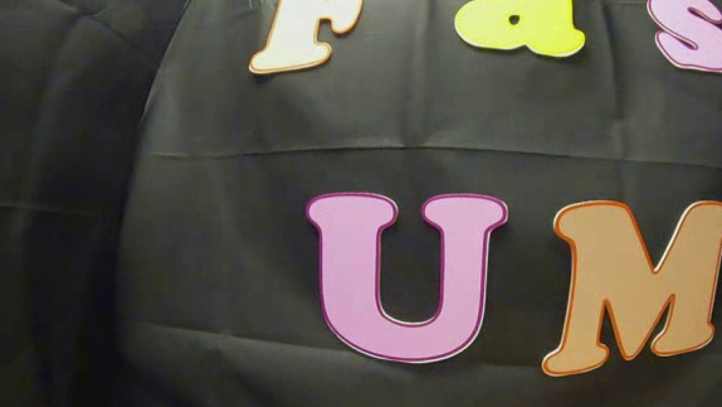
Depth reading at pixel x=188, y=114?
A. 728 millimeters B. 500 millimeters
A.

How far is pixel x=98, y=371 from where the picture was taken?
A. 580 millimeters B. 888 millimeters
A.

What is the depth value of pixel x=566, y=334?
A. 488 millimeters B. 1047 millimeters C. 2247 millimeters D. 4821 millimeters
A.

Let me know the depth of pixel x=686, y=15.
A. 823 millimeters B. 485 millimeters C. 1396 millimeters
B.

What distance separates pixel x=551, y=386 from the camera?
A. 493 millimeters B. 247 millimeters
A.

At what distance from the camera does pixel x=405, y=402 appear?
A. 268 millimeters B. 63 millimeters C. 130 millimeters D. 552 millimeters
D.

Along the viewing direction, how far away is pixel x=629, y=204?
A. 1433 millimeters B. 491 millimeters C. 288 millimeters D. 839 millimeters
B.

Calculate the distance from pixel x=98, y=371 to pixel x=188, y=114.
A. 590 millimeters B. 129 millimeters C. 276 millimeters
A.

